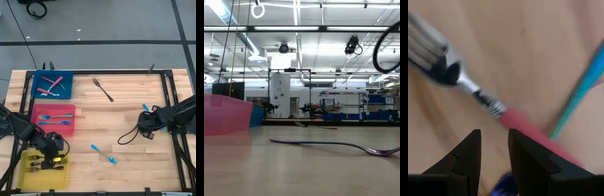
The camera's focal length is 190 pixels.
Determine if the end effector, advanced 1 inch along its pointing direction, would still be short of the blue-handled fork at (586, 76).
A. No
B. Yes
B

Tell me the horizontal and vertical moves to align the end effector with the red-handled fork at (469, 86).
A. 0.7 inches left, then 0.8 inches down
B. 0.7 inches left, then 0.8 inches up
B

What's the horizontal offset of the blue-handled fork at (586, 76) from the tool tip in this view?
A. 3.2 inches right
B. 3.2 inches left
A

